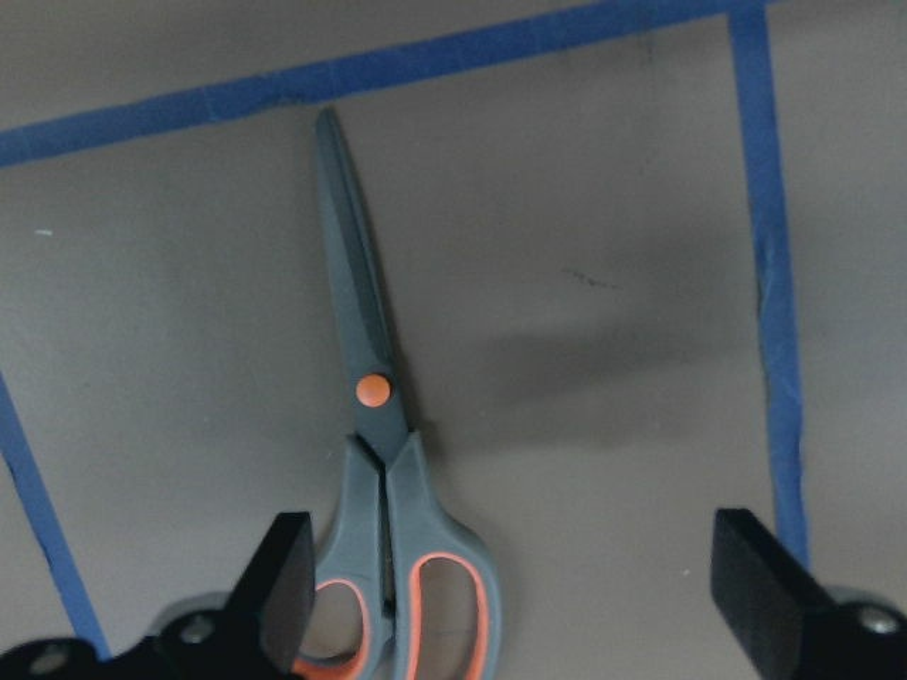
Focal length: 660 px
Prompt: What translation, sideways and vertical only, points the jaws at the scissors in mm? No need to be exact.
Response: 33 mm left, then 5 mm up

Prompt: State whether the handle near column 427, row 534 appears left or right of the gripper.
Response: left

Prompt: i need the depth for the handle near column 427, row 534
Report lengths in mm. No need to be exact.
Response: 200 mm

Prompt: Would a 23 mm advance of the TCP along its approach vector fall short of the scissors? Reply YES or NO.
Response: YES

